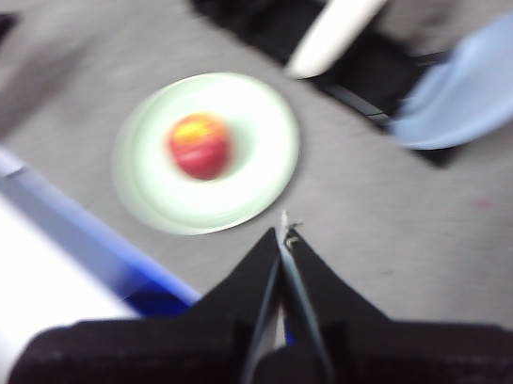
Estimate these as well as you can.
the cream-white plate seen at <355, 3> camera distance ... 37.3 cm
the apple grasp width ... 6.7 cm
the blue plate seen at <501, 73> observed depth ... 43.7 cm
